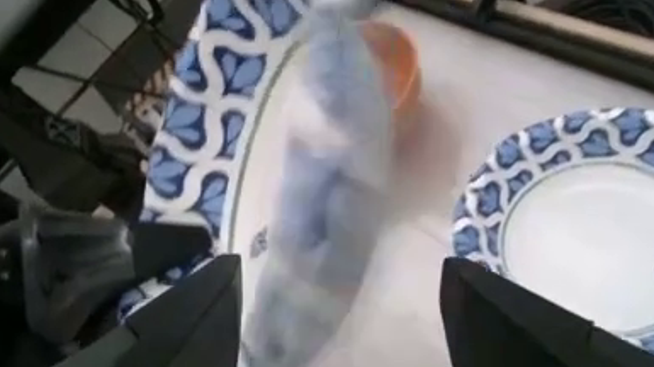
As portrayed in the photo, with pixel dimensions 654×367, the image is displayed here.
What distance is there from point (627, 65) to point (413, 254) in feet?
0.76

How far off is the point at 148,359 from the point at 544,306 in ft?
0.18

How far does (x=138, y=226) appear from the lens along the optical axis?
0.836 ft

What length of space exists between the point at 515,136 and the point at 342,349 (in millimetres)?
220

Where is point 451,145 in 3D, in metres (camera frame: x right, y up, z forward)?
(0.113, 0.035, 0.515)

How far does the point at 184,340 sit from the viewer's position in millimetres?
68

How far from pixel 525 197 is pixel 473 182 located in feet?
0.16

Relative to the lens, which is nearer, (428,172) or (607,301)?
(607,301)

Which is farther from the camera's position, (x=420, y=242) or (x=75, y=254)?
(x=420, y=242)

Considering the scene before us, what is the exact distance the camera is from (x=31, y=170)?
508 mm

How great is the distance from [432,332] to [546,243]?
0.357 ft

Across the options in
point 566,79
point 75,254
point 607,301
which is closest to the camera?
point 75,254

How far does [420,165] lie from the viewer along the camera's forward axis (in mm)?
519

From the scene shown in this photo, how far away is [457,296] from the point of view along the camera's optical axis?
94 mm

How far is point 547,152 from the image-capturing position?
435 mm

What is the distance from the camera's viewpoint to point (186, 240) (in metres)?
0.26

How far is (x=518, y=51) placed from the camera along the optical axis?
536 millimetres

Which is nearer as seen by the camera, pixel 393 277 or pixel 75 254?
pixel 75 254

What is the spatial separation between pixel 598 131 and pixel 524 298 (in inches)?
14.96

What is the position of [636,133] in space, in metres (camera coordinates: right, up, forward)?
(0.220, 0.036, 0.405)

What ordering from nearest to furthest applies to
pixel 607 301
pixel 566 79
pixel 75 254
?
pixel 75 254 → pixel 607 301 → pixel 566 79

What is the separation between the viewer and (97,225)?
25.5 centimetres

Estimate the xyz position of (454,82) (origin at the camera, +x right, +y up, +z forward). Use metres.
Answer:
(0.126, 0.101, 0.555)
